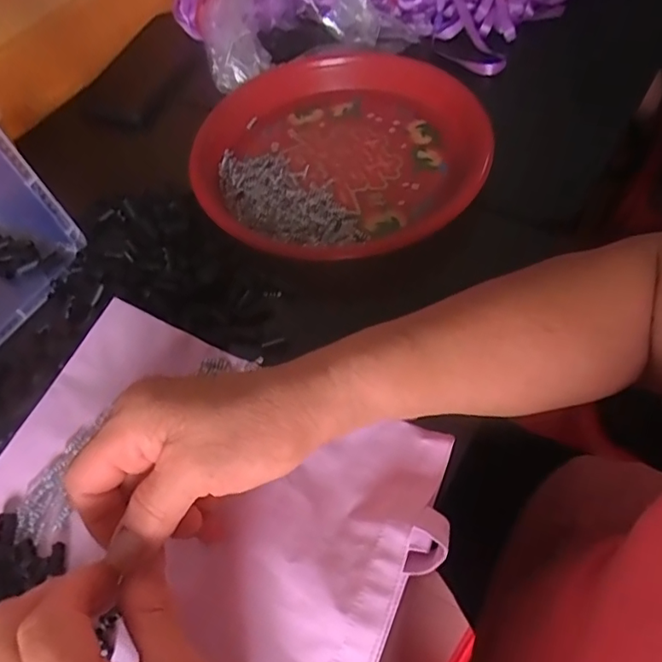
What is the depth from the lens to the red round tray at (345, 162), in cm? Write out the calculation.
Opposite edges: (189, 157), (492, 155)
Real size across the line of sight ≈ 25.4 cm
Size in the image = √((492 − 189)² + (157 − 155)²) = 303 px
Focal length ≈ 550 px
Depth = focal length × real size ÷ size in the image = 550 × 25.4 ÷ 303 = 46.1 cm
